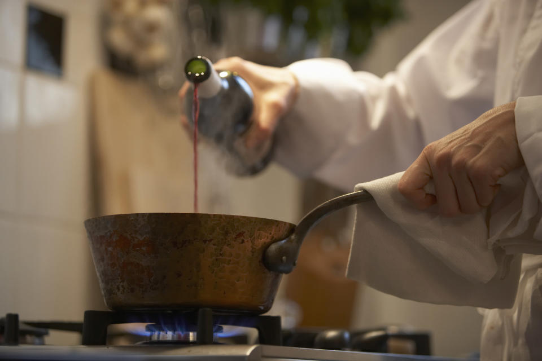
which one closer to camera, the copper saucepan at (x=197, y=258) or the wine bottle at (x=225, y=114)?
The copper saucepan.
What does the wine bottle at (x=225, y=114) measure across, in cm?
That'd be about 6.6 centimeters.
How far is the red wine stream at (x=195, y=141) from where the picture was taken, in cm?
The red wine stream at (x=195, y=141) sits about 96.6 centimeters away.
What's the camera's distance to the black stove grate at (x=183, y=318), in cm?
It's about 84.1 centimeters away.
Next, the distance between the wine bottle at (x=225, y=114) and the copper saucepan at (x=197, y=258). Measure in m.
Around 0.264 meters.
